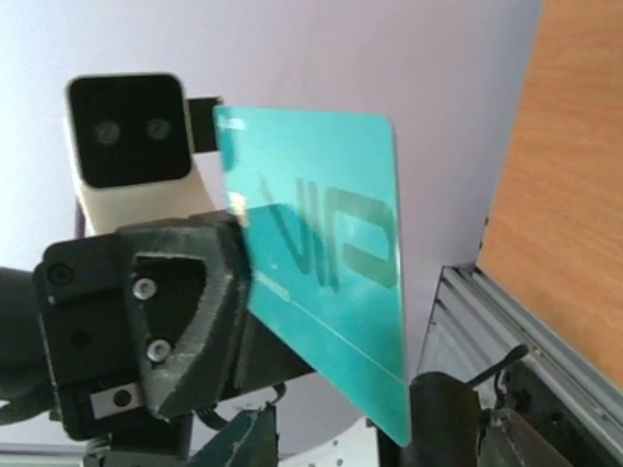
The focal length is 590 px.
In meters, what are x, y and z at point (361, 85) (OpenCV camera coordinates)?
(0.056, -0.164, 0.651)

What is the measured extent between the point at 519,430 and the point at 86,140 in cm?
19.1

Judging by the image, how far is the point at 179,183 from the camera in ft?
0.782

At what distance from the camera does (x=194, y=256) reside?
16.5cm

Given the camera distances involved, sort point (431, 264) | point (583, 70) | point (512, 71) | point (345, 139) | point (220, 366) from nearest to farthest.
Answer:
1. point (345, 139)
2. point (220, 366)
3. point (583, 70)
4. point (512, 71)
5. point (431, 264)

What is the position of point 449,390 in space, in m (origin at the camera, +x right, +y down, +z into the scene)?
(0.099, 0.112, 0.415)

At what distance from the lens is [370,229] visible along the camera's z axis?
0.092 meters

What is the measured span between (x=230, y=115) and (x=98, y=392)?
0.398 feet

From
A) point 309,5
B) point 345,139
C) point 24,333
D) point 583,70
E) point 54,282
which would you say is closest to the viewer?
point 345,139

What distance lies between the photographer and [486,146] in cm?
68.8

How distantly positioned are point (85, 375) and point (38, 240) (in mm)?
489

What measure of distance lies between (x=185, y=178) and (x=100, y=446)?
0.163 m

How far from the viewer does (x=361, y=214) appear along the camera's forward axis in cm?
9.4

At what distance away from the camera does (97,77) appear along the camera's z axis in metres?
0.223

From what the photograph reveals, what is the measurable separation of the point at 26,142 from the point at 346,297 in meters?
0.603

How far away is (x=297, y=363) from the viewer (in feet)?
0.665

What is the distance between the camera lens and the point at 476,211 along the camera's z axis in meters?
0.718

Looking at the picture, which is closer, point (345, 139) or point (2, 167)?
point (345, 139)

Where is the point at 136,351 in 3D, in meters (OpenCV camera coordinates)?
(-0.059, 0.040, 0.208)

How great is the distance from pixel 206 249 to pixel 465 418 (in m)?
0.307

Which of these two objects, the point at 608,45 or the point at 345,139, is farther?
the point at 608,45

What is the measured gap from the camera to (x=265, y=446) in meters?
0.096

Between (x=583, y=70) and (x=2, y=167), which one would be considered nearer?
(x=583, y=70)
